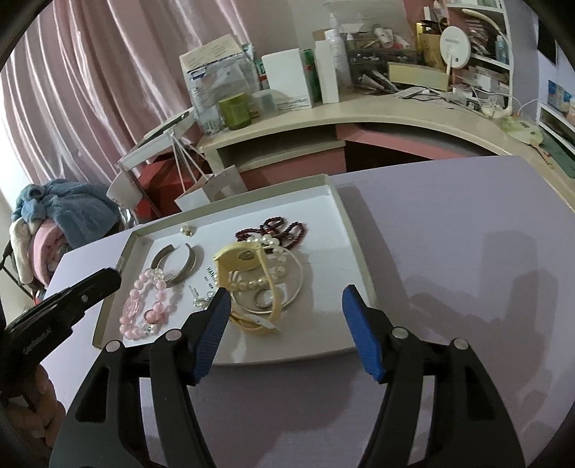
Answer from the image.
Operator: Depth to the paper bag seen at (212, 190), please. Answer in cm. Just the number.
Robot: 55
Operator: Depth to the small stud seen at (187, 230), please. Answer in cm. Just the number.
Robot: 28
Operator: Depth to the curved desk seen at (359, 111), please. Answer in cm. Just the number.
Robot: 49
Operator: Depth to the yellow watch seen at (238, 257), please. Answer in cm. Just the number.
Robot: 19
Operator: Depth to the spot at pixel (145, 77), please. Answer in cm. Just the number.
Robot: 58
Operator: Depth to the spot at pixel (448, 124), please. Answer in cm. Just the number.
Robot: 37
